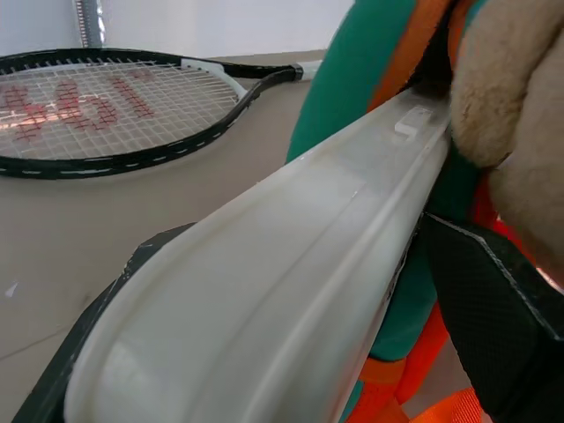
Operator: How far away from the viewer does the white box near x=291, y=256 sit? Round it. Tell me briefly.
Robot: Measured from the camera, the white box near x=291, y=256 is 6 centimeters away.
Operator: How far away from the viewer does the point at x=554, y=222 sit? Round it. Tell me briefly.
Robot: Measured from the camera, the point at x=554, y=222 is 8 centimeters away.
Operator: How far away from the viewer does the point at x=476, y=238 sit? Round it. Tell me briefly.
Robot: Measured from the camera, the point at x=476, y=238 is 7 centimeters away.
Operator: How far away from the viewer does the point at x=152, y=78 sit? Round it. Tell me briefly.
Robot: Measured from the camera, the point at x=152, y=78 is 51 centimeters away.
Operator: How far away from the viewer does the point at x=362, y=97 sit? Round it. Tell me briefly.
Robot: Measured from the camera, the point at x=362, y=97 is 11 centimeters away.
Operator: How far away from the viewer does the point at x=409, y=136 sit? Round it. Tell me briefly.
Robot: Measured from the camera, the point at x=409, y=136 is 9 centimeters away.
